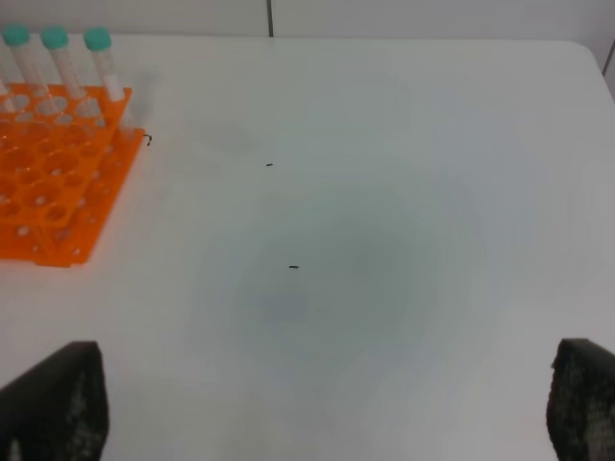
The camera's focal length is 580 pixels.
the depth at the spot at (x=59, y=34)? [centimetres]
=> 49.6 cm
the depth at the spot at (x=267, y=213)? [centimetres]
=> 50.8 cm
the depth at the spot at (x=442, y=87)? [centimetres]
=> 62.9 cm
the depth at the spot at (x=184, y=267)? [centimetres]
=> 46.7 cm
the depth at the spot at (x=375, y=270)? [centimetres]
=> 46.9 cm
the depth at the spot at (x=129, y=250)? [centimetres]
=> 47.8 cm
